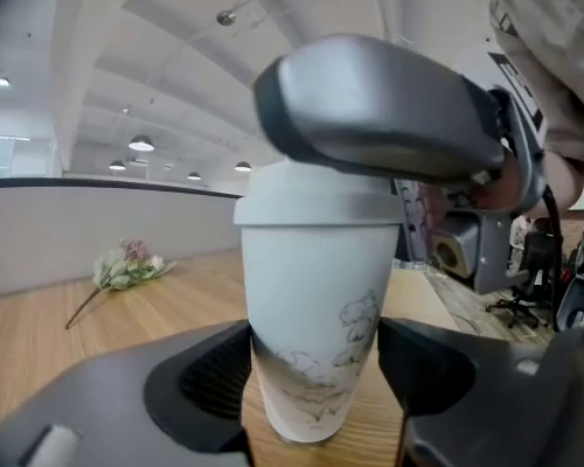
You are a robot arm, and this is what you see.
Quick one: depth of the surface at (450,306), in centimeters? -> Around 154.6 cm.
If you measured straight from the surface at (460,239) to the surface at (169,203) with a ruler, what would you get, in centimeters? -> Around 73.7 cm.
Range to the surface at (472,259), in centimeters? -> Around 6.4 cm.
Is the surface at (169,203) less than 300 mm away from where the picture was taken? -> Nope.
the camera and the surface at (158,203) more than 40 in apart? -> Nope.
